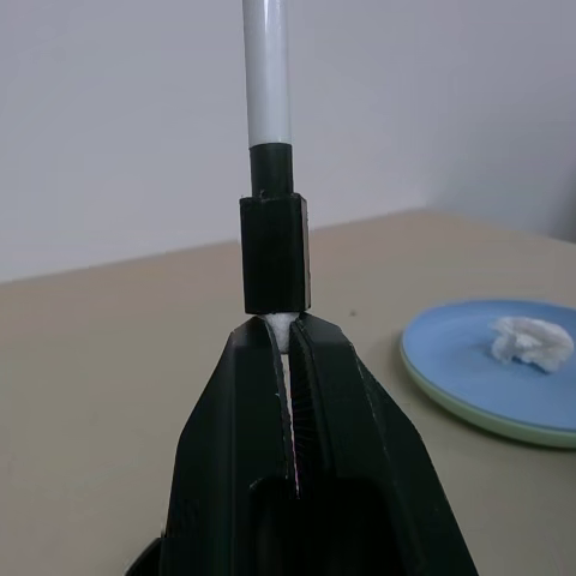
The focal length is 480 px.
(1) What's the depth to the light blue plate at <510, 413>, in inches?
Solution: 13
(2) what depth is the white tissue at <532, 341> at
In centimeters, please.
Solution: 38
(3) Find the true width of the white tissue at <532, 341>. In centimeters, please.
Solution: 4
